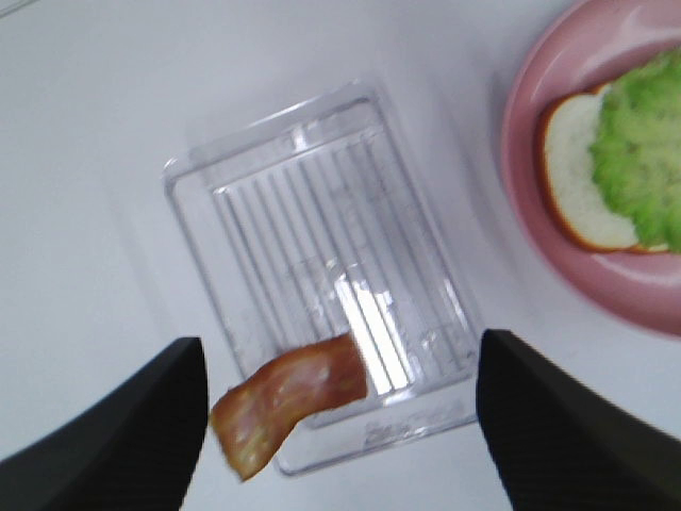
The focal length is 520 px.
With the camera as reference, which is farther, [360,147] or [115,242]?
[115,242]

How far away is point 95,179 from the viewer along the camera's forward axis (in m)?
0.36

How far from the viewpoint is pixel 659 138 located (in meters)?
0.28

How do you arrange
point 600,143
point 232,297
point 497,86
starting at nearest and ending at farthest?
point 600,143, point 497,86, point 232,297

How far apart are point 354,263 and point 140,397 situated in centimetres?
25.1

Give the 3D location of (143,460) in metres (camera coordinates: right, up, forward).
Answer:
(-0.031, -0.037, 0.085)

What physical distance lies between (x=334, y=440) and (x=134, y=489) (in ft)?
0.91

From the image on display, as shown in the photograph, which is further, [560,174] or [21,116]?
[21,116]

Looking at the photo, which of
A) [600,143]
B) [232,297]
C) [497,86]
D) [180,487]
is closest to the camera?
[180,487]

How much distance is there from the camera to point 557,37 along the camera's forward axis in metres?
0.29

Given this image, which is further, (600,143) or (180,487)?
(600,143)

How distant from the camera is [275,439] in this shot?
296mm

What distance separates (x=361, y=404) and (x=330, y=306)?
65 mm

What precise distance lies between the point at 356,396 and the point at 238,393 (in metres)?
0.08

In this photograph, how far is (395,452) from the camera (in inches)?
13.22

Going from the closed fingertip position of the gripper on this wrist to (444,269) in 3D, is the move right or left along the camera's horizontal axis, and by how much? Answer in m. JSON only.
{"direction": "right", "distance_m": 0.066}

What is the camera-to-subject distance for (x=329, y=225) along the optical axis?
338 mm

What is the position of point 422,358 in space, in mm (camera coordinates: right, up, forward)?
(53, -79, 331)

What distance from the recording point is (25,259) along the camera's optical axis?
369 millimetres

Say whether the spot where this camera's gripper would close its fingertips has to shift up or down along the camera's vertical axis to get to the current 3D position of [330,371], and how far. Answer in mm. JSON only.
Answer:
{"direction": "down", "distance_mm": 57}

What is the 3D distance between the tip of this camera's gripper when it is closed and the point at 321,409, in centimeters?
23.0

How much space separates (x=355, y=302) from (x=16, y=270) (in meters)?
0.24

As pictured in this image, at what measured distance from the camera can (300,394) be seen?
0.33 metres

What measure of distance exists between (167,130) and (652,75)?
0.950 ft

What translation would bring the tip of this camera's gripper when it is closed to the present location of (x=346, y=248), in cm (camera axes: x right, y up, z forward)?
(0.5, 2.1, 21.6)

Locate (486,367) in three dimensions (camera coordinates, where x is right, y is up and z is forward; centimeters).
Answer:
(3.2, -2.9, 11.4)

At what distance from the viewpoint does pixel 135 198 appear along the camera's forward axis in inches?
14.03
